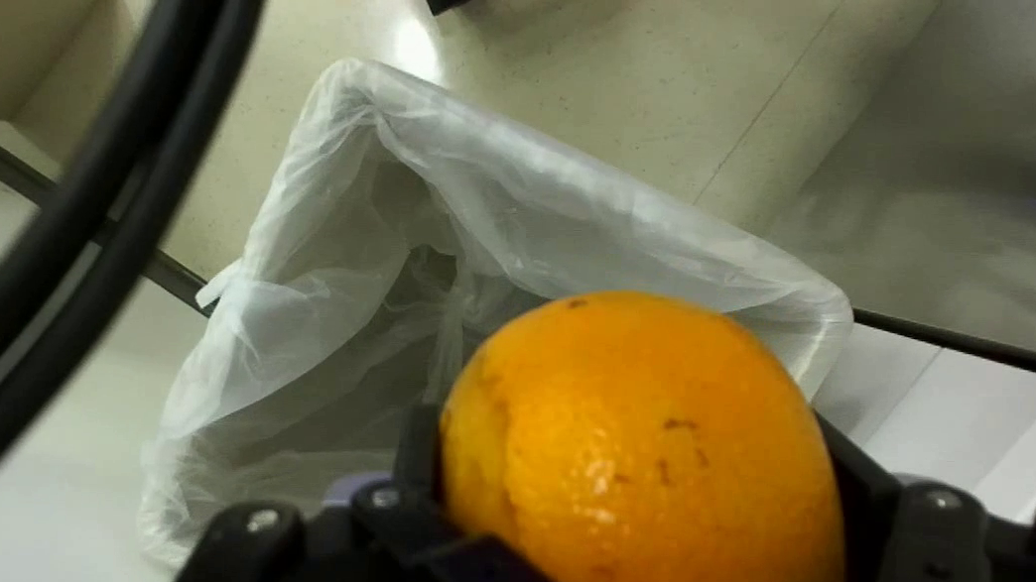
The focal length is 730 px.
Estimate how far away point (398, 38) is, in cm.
115.5
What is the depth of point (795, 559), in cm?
11.4
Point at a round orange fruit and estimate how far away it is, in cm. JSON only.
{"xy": [636, 464], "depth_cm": 11.6}
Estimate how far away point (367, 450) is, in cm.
80.3
